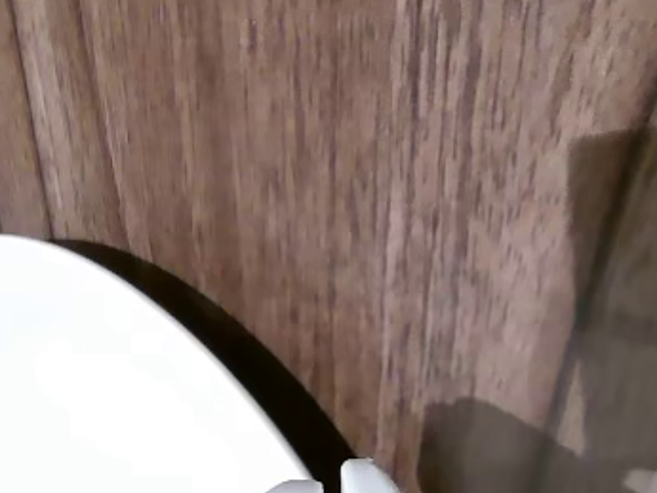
What's the distance to the spot at pixel 393,469 from the camera position? 0.130 metres
Need the farther of the spot at pixel 218,204 and the spot at pixel 214,444 from the camera. The spot at pixel 214,444
What's the camera depth reading for the spot at pixel 419,316? 0.114 metres
What's the z-distance of the spot at pixel 627,320 from the camera? 0.096 metres
what depth is the spot at pixel 80,486 at 0.200 metres
Checking: how far is the spot at pixel 627,320 from the spot at pixel 604,48? 0.037 metres
